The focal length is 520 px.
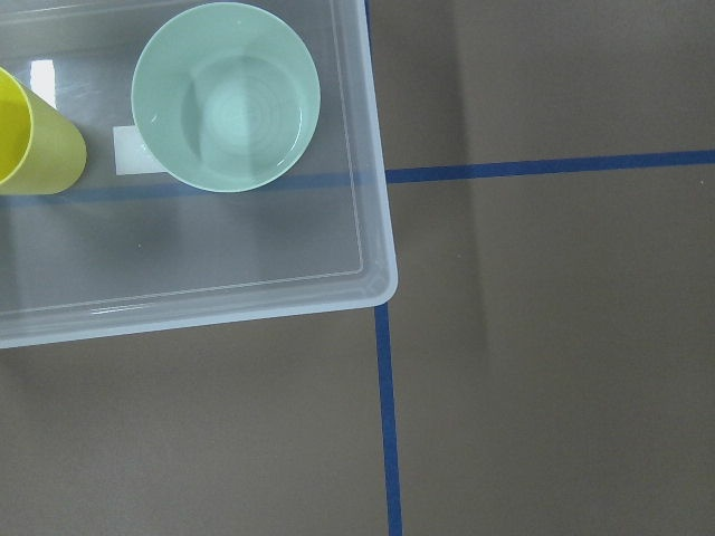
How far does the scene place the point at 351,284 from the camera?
0.367 meters

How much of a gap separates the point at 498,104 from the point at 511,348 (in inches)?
7.02

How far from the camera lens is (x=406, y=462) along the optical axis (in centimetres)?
38.0

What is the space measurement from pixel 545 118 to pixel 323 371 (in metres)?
0.245

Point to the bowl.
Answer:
(225, 97)

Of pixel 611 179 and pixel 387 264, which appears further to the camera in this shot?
pixel 611 179

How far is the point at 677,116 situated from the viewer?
37.8 centimetres

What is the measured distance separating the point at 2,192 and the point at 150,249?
9.6cm

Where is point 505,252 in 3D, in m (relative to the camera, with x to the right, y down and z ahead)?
(0.107, -0.013, 0.379)

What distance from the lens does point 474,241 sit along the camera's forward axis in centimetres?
37.9

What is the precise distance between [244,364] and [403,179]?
178 mm

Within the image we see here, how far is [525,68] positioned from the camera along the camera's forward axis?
1.236 feet

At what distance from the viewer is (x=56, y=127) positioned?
32.9cm

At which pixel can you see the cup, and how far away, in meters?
(40, 146), 0.307 meters

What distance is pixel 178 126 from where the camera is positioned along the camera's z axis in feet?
1.215

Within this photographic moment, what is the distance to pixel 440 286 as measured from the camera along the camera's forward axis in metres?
0.379

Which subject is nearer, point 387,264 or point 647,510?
point 387,264

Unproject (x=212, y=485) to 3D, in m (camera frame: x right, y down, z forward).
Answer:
(-0.106, 0.156, 0.379)
